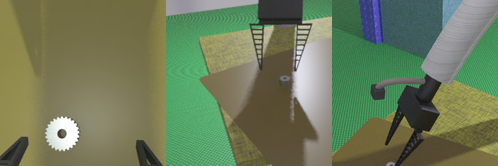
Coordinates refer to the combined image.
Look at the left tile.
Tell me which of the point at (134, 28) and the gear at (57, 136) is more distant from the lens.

The point at (134, 28).

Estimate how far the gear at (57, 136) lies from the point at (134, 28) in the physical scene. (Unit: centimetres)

11.9 cm.

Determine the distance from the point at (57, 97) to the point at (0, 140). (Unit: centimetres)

6.1 cm.

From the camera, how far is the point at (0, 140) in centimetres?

20.4 cm.

